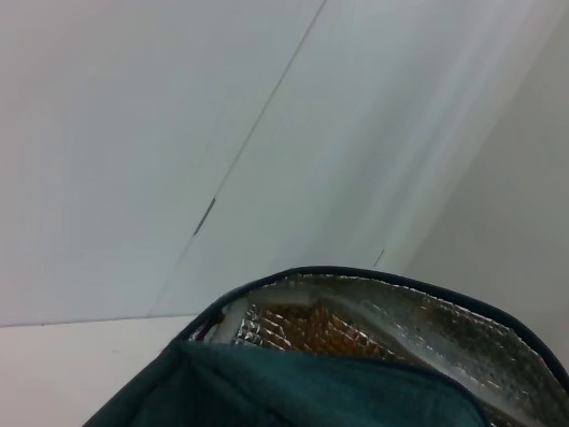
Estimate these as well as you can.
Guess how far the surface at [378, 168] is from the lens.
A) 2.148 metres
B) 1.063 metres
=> B
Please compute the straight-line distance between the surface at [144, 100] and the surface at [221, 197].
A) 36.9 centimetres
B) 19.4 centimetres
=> B
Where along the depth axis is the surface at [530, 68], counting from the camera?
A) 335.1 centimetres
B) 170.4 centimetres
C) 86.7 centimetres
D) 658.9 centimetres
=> B
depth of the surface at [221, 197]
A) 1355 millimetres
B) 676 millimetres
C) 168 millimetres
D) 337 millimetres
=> B
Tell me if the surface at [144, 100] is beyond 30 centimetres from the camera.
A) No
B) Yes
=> B
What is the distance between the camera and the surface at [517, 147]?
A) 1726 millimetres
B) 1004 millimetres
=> A
